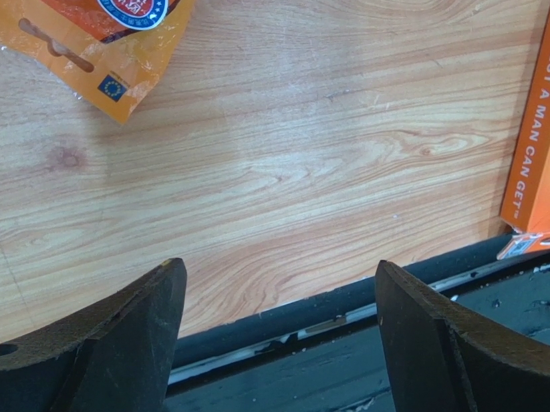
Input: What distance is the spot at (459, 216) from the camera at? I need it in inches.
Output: Close to 10.8 inches.
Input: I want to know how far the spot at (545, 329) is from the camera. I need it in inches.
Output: It's roughly 13.4 inches from the lens.
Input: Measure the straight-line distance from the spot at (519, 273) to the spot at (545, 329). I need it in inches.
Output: roughly 2.8 inches
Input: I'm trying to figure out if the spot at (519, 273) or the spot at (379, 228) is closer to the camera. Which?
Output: It's the spot at (379, 228).
